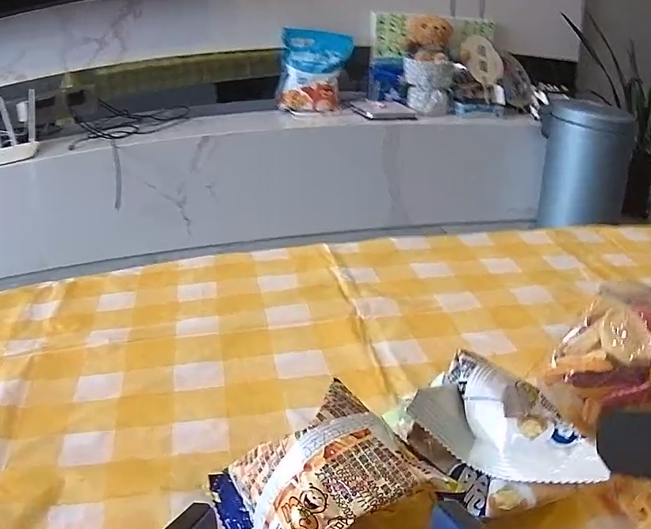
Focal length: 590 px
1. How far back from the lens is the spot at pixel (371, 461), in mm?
Maybe 205 mm.
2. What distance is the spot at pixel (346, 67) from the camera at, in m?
I'd estimate 1.708 m.
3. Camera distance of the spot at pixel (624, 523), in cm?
Maybe 23.3 cm.
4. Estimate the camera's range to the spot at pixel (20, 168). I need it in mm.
That's 1337 mm.
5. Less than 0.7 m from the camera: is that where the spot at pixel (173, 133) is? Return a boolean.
False
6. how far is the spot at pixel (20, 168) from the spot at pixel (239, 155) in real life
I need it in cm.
roughly 56.0 cm
